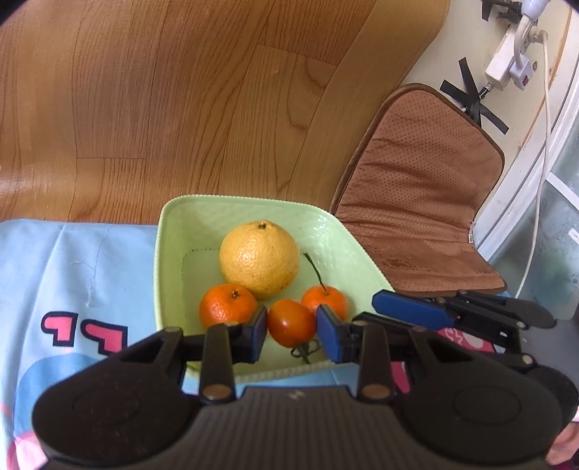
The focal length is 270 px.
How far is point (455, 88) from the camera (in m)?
0.288
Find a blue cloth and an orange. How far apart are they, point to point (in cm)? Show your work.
Blue cloth: at (91, 273), depth ~ 17.7 cm
Orange: at (226, 302), depth ~ 16.9 cm
Gap across the image ~ 12.7 cm
Depth gap = 17.7 - 16.9 = 0.8 cm
Total distance = sqrt(gap across the image**2 + depth gap**2) = sqrt(12.7**2 + 0.8**2) = 12.7 cm
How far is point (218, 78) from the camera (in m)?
0.213
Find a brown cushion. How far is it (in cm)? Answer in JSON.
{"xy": [421, 173], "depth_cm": 35.7}
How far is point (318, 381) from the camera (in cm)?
18.0
